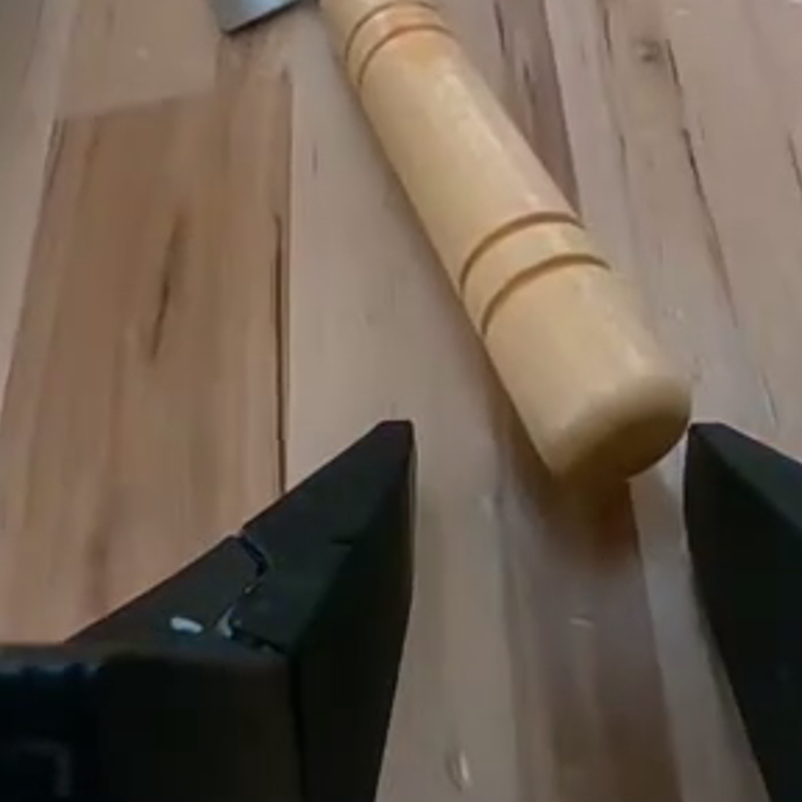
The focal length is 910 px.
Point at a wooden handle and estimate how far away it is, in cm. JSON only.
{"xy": [597, 391], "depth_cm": 9.8}
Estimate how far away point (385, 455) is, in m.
0.095
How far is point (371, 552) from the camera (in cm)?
8.0
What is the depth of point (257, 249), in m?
0.139
